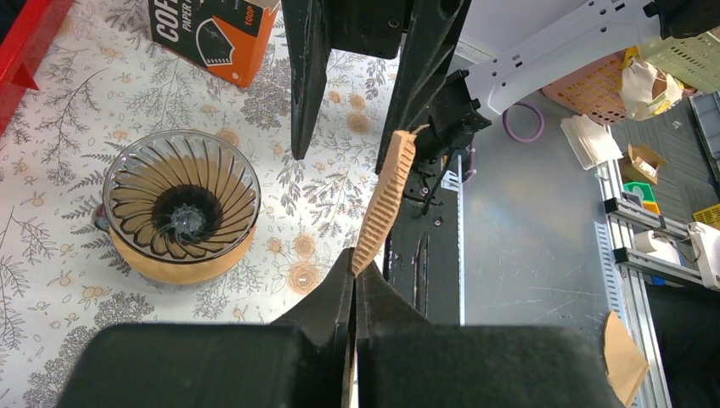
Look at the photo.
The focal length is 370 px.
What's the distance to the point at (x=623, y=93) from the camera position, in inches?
Maybe 26.2 in.
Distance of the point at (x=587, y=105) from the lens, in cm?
The point at (x=587, y=105) sits about 81.5 cm away.
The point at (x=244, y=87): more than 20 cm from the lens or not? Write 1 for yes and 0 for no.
1
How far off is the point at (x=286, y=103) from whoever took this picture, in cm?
53.7 cm, roughly.
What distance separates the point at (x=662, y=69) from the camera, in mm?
Depth: 664 mm.
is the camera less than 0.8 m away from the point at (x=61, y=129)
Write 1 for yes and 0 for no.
1
